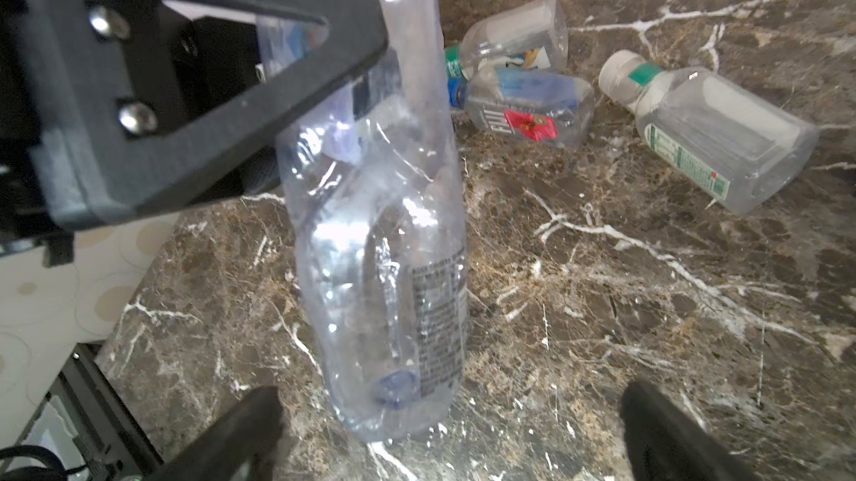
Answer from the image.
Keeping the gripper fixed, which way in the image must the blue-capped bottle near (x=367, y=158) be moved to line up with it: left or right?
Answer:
right
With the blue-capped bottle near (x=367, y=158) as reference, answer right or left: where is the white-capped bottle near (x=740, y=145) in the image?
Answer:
right
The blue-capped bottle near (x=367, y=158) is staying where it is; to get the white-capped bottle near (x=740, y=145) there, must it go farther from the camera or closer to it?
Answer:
closer
